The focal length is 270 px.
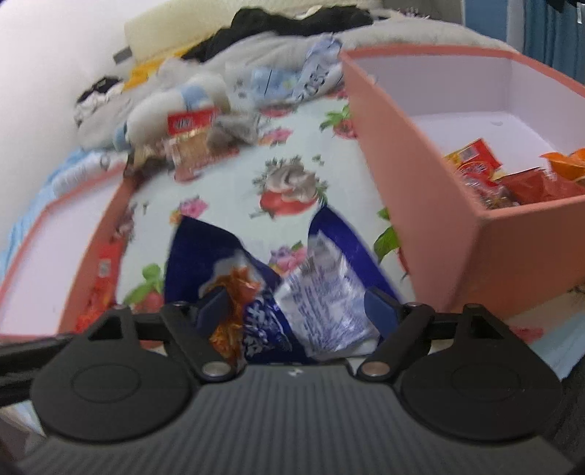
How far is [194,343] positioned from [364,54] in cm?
38.8

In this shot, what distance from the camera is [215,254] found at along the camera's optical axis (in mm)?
138

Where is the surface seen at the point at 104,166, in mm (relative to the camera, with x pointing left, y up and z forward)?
(433, 136, 489)

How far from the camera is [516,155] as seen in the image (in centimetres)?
26.2

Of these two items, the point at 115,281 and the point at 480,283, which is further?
the point at 115,281

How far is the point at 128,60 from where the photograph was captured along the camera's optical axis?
4.828 feet

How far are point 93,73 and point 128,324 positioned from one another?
2450 mm

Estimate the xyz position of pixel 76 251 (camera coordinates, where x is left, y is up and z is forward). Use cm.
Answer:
(35.1, -4.0, 32.6)

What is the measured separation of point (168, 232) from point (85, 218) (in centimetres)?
24.9

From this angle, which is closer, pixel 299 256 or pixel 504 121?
pixel 299 256

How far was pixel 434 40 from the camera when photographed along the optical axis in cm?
55.4

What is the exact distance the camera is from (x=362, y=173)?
30.1 cm

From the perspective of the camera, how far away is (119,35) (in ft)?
4.312

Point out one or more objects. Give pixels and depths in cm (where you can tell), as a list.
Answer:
- blue snack bag (293,288)
- pink box (438,226): 11.8 cm

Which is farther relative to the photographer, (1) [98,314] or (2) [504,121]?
(2) [504,121]

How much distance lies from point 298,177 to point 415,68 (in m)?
0.243

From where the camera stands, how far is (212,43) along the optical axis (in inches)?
31.59

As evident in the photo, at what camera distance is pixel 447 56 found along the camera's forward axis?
0.978 ft
